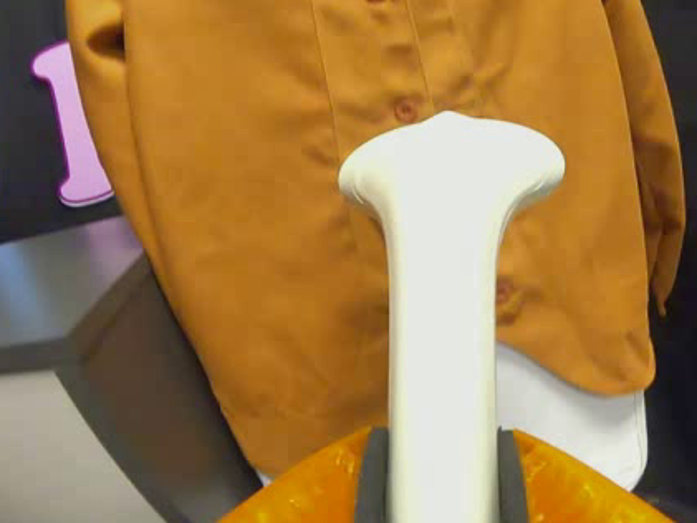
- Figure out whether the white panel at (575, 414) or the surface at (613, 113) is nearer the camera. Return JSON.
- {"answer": "surface at (613, 113)"}
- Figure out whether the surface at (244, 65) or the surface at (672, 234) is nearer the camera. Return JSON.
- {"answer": "surface at (244, 65)"}
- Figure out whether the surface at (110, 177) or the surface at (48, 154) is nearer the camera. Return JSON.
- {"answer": "surface at (110, 177)"}
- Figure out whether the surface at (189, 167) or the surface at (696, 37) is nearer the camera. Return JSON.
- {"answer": "surface at (189, 167)"}
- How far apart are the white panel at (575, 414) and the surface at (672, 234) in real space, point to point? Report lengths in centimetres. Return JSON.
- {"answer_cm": 23.0}
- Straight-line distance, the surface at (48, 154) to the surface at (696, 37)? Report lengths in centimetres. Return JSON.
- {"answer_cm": 108.0}
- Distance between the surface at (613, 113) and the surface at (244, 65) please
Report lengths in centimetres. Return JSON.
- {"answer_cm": 27.3}
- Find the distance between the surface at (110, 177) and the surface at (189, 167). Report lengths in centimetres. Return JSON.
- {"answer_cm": 6.5}
